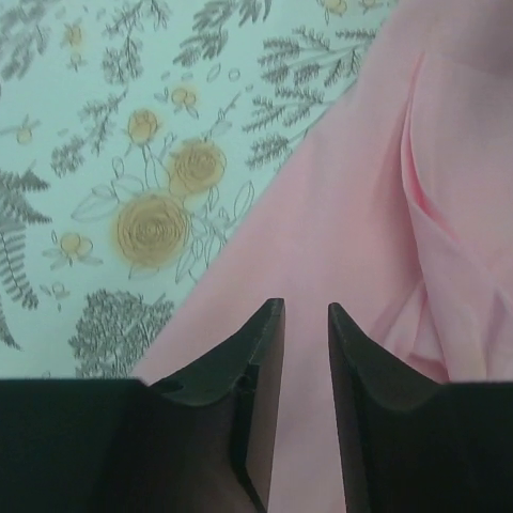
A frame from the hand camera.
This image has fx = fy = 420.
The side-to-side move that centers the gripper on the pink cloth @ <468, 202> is 8.4 cm to the right.
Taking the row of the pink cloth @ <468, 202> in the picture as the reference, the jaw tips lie below it.
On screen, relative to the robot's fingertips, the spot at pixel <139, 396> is lower.
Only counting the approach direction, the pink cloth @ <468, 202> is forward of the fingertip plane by 7.8 cm.
